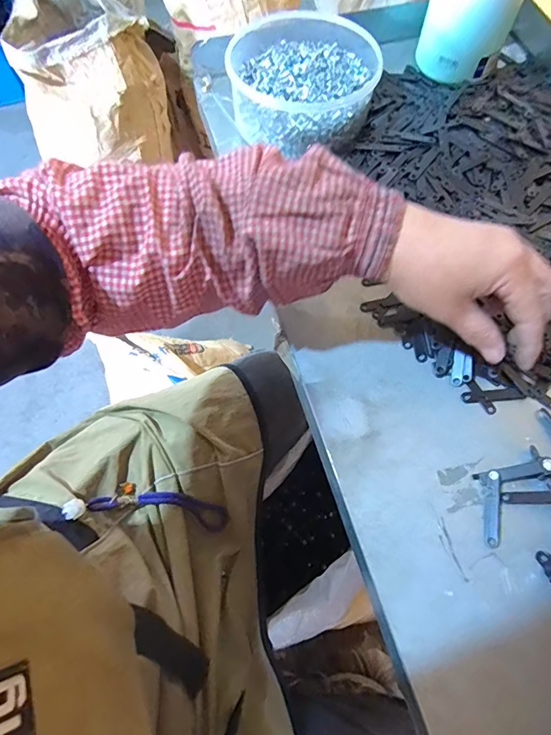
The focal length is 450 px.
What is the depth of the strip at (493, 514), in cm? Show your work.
Edge pixels: (492, 470), (492, 549)
Physical size ~ 5.5 cm
Size in pixels = 549 - 470 = 79 px
Depth = focal length * physical size / size in pixels = 450 * 5.5 / 79 = 31.3 cm
